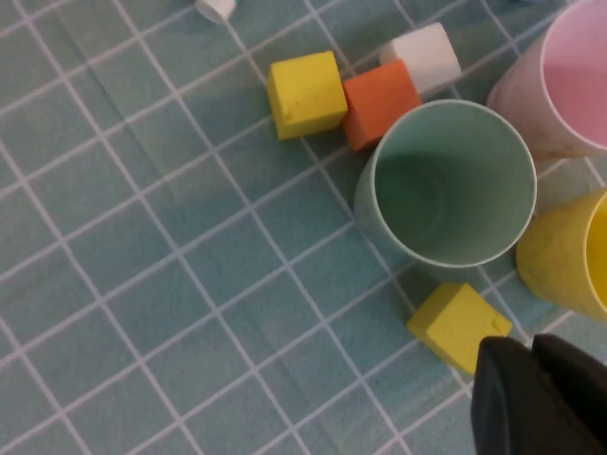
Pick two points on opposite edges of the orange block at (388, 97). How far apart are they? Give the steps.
Actual span ≈ 4.0 cm
Endpoints: (344, 118), (413, 87)
Span in pixels = √((413 - 344)² + (118 - 87)²) = 76 px
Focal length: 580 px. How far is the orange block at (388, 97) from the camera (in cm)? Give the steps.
Distance from the camera = focal length × actual span / span in pixels = 580 × 4.0 / 76 = 30.5 cm
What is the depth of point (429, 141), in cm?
30.5
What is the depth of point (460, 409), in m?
0.334
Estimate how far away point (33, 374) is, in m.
0.305
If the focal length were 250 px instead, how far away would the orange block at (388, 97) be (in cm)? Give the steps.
Distance from the camera = focal length × actual span / span in pixels = 250 × 4.0 / 76 = 13.2 cm
